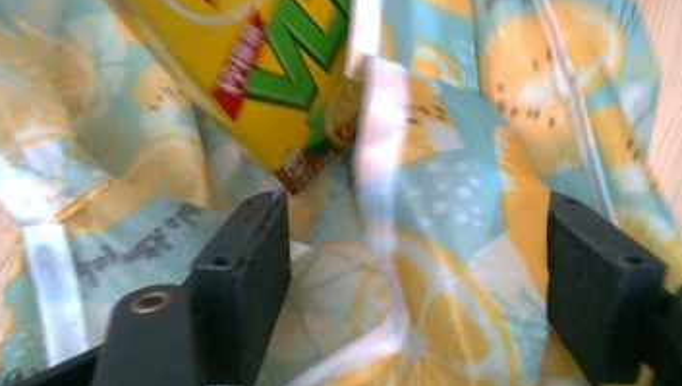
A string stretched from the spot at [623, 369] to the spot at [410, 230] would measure 4.4 cm.
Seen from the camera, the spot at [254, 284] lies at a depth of 7.7 cm.
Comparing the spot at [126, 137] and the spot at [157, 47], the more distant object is the spot at [126, 137].
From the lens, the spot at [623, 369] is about 6.9 cm away.
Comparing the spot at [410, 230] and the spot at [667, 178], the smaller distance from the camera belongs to the spot at [410, 230].
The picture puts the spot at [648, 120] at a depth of 14.3 cm.
